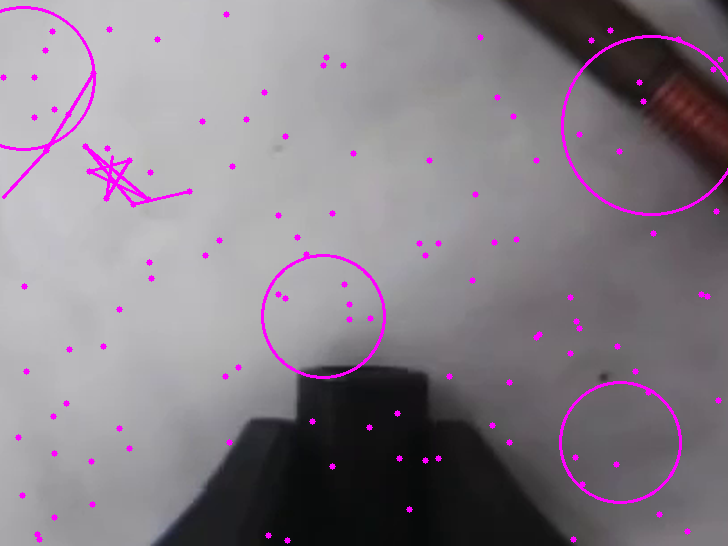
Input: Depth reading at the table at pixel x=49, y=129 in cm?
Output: Somewhere near 13.0 centimeters.
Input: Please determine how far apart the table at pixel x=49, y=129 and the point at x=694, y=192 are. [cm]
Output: About 9.1 centimeters, straight-line.
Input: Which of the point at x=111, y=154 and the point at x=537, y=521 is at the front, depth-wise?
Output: The point at x=537, y=521.
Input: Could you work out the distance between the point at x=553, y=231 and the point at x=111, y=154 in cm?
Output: Approximately 6.4 centimeters.
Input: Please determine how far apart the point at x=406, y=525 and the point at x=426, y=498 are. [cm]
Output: I get 0.5 centimeters.
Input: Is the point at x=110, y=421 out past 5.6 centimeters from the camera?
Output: yes
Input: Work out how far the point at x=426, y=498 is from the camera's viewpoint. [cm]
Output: Depth: 11.0 centimeters.
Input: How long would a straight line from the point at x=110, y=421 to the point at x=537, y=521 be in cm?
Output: Roughly 6.6 centimeters.
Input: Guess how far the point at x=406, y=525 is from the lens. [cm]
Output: 10.7 centimeters or so.
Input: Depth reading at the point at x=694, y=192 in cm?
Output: Around 11.6 centimeters.
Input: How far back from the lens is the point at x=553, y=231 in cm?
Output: It's roughly 11.9 centimeters from the lens.
